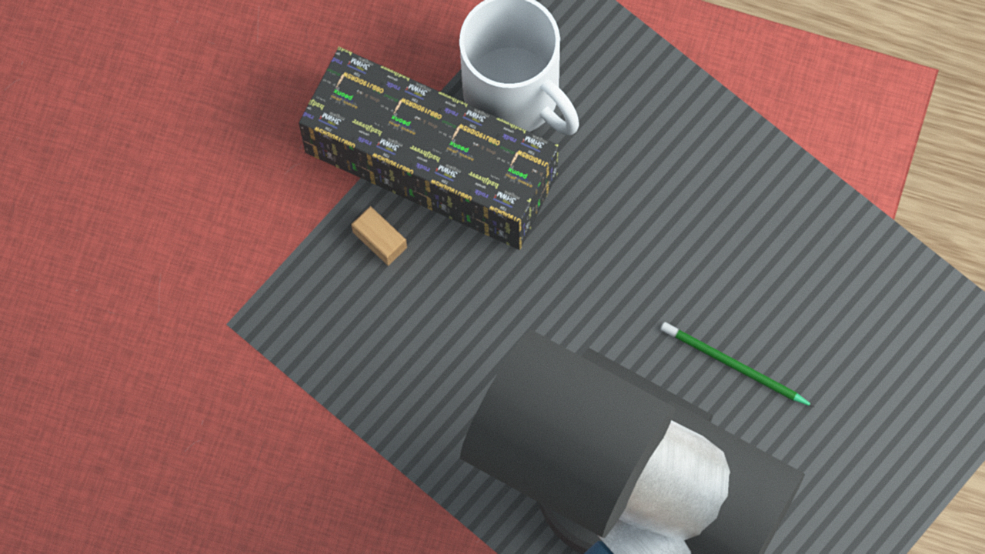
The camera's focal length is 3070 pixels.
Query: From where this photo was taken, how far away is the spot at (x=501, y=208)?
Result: 240 centimetres.
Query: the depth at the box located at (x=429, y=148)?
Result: 241 centimetres.
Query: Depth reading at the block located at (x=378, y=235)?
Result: 245 centimetres.
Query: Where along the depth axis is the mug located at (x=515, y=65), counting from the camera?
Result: 251 centimetres.
